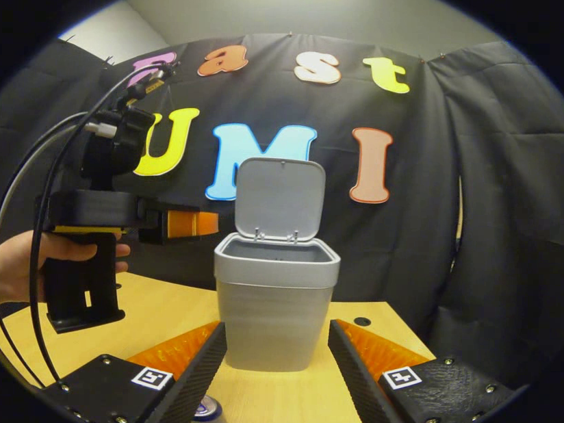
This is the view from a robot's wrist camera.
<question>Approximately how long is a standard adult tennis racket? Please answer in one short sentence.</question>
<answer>A standard adult tennis racket is approximately 69 centimetres (27 inches) long.</answer>
<question>How far from the camera would you say the bin at (276,313) is? Use centimetres.</question>
<answer>The camera is 29 cm from the bin at (276,313).</answer>
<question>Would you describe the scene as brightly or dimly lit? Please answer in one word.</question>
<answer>Brightly</answer>
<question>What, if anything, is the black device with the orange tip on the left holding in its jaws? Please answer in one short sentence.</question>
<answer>No object is visible in its jaws.</answer>
<question>Given 100 cm, is the spot at (395,296) nearer the camera than that? Write 1 for yes and 0 for no.</question>
<answer>1</answer>
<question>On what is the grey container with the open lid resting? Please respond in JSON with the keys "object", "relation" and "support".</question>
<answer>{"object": "grey container with the open lid", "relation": "on", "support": "light wooden table"}</answer>
<question>How far does the camera sit from the spot at (195,308)? Use centimetres.</question>
<answer>Depth: 54 cm.</answer>
